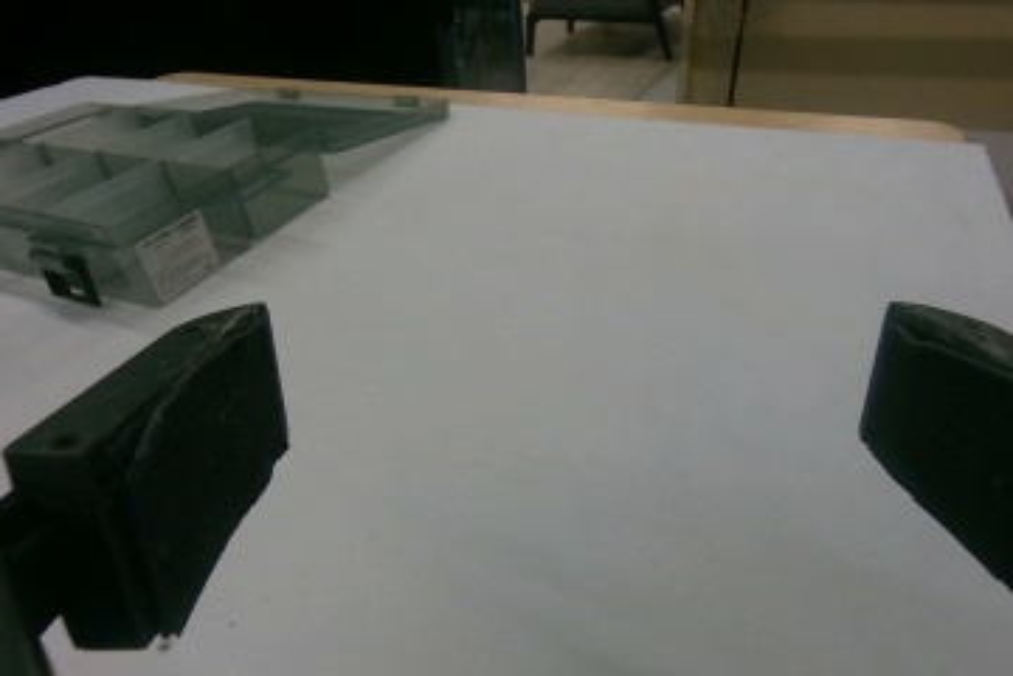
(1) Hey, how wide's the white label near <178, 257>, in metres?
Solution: Around 0.032 m, I'd say.
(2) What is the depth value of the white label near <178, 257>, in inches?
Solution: The depth is 10.8 in.
